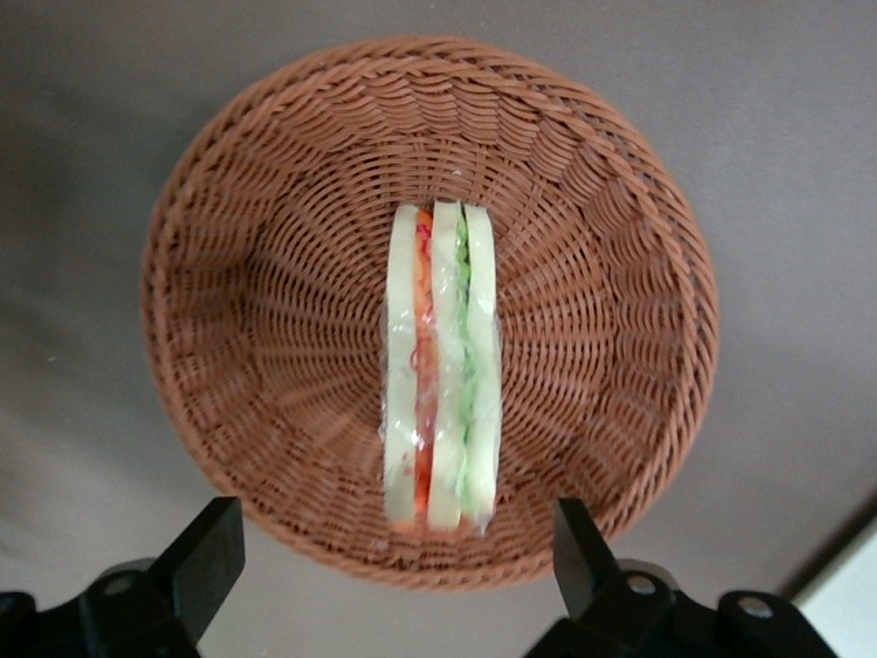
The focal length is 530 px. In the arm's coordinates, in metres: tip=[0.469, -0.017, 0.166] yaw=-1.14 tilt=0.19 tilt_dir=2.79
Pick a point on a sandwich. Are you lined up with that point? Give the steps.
Sandwich: pixel (441, 362)
Going straight down, the gripper lands at: (430, 423)
Error right in the picture ≈ 0.002 m
Error up in the picture ≈ 0.020 m
Picture right, in the arm's axes = (cos(yaw), sin(yaw)) = (cos(-1.14), sin(-1.14)) = (0.418, -0.909)
Picture up, in the arm's axes = (-sin(yaw), cos(yaw)) = (0.909, 0.418)
Move = error right × picture right + error up × picture up = 0.002 × (0.418, -0.909) + 0.020 × (0.909, 0.418) = (0.019, 0.007) m
New position = tip + move = (0.469, -0.017) + (0.019, 0.007) = (0.488, -0.010) m
Length of the move = √(0.019² + 0.007²) = 0.02025 m
Lined up (within 0.02 m)? 0.02025 ≥ 0.02, so no
